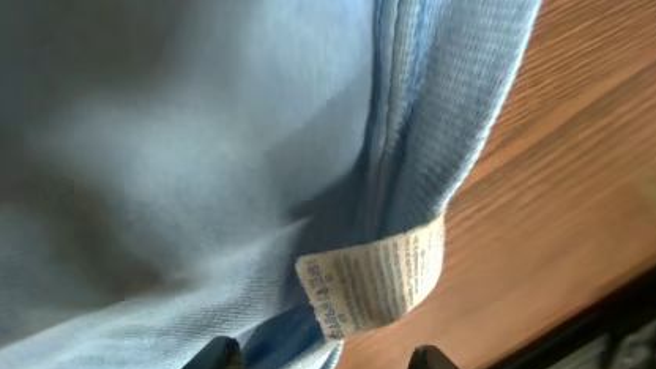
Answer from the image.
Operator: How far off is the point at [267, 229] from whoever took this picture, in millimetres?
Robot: about 147 mm
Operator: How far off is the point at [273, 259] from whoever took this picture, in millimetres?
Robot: about 154 mm
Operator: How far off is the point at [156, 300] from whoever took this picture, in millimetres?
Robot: about 145 mm
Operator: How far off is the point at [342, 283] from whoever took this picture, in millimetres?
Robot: about 149 mm
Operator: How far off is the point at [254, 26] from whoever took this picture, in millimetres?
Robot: about 109 mm
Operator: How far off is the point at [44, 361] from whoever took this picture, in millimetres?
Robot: about 142 mm
